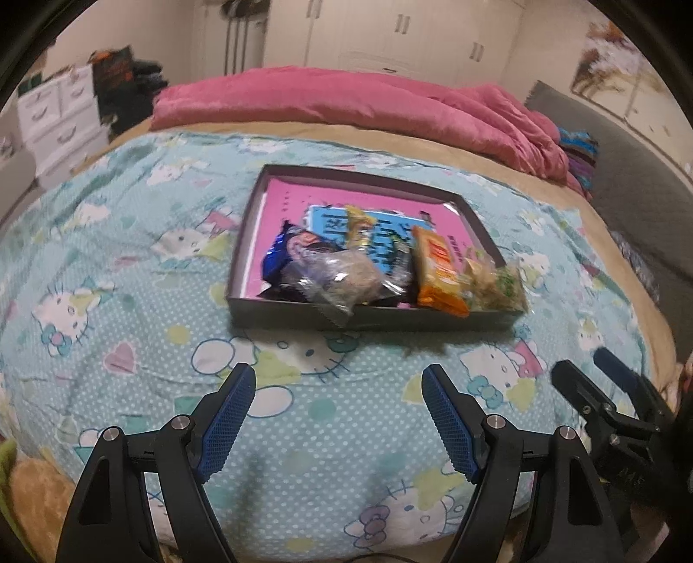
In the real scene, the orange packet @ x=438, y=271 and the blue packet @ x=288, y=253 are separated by 12.1 cm, point to point.
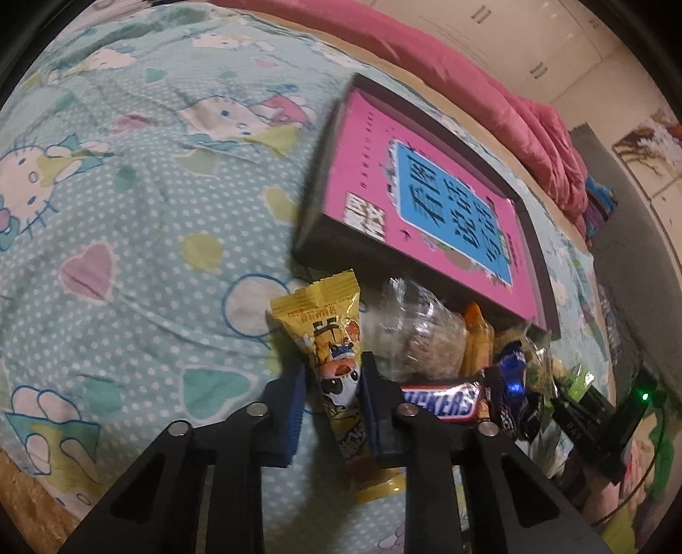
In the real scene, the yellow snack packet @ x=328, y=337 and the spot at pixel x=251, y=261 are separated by 5.3 cm, point to point.
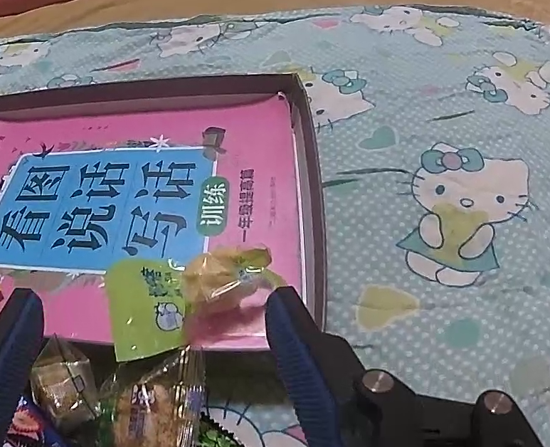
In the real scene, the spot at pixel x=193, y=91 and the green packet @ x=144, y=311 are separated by 20.7 cm, point to point.
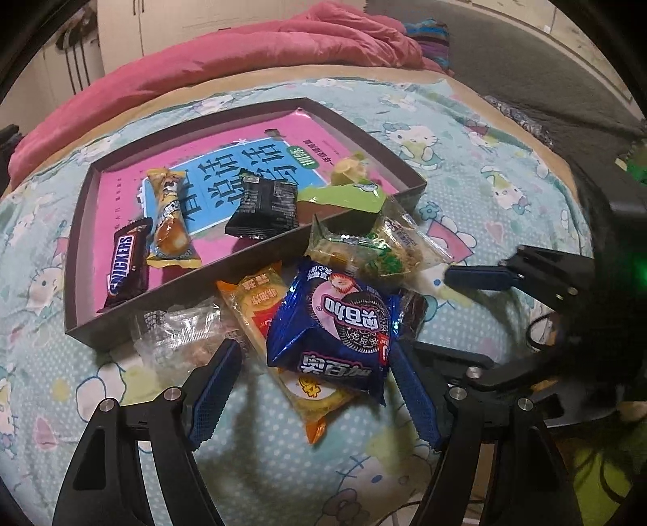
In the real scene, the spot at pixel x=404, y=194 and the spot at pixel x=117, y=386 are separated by 25.5 cm, point to point.
